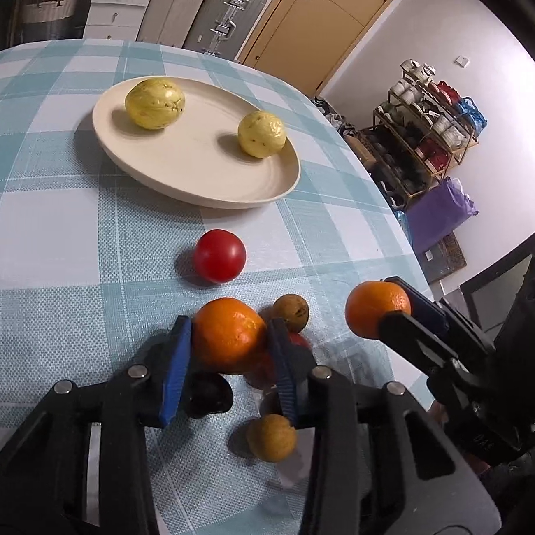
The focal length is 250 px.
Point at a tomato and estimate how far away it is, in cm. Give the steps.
Location: (220, 256)
Endpoints: (209, 282), (229, 231)
Apparent span = sqrt((229 - 209)^2 + (282 - 231)^2) = 55 px
True span: about 3.7 cm
Depth = focal length * true span / apparent span = 250 * 3.7 / 55 = 16.8 cm
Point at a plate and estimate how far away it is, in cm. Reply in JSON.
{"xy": [196, 181], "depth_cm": 22.6}
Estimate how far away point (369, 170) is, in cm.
172.2
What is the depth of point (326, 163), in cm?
38.2
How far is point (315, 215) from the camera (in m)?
0.287
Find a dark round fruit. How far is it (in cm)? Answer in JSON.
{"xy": [210, 397], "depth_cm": 12.3}
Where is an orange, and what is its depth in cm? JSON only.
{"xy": [229, 340], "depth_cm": 12.1}
